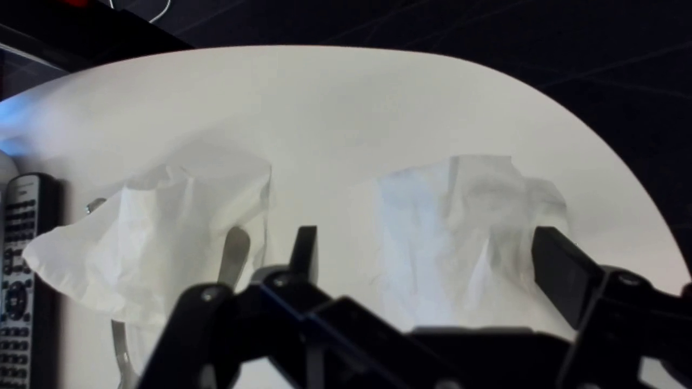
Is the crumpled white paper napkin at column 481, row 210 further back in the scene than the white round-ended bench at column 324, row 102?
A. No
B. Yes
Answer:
A
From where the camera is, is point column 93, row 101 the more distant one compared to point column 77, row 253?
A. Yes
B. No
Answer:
A
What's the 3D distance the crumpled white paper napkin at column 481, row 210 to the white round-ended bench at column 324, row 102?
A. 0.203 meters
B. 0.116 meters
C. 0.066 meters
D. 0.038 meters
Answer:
B
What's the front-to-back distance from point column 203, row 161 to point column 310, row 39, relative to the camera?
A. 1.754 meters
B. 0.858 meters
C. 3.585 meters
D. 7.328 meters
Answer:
B
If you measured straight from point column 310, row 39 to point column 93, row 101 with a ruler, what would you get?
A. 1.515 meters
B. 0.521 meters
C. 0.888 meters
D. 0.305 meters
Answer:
C
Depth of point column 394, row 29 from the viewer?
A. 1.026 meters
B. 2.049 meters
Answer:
A
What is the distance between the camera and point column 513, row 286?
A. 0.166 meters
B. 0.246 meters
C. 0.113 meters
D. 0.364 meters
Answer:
A
